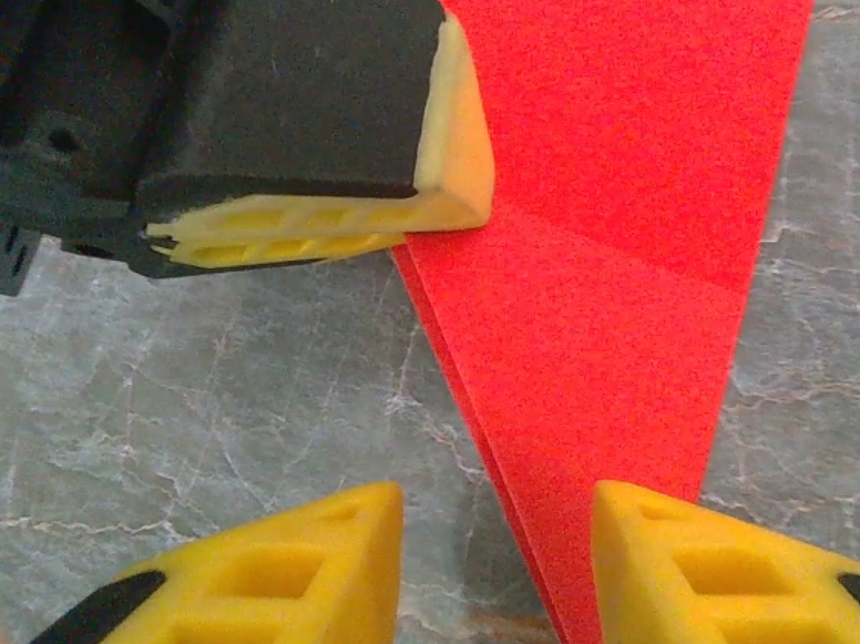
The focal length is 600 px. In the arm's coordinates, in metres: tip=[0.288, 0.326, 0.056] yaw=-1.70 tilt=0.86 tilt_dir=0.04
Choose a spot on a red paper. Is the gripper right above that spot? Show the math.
Red paper: pixel (638, 48)
Where the gripper would land: (528, 514)
Error right in the picture: about 0.033 m
Error up in the picture: about 0.114 m
Picture right, in the arm's axes = (cos(yaw), sin(yaw)) = (cos(-1.70), sin(-1.70)) = (-0.129, -0.992)
Picture up, in the arm's axes = (-sin(yaw), cos(yaw)) = (0.992, -0.129)
Move = error right * picture right + error up * picture up = 0.033 * (-0.129, -0.992) + 0.114 * (0.992, -0.129) = (0.109, -0.047) m
Goal = tip + move = (0.288, 0.326) + (0.109, -0.047) = (0.397, 0.279) m
Distance to move = sqrt(0.109^2 + (-0.047)^2) = 0.119 m
Lined up (within 0.02 m)? 0.119 >= 0.02, so no
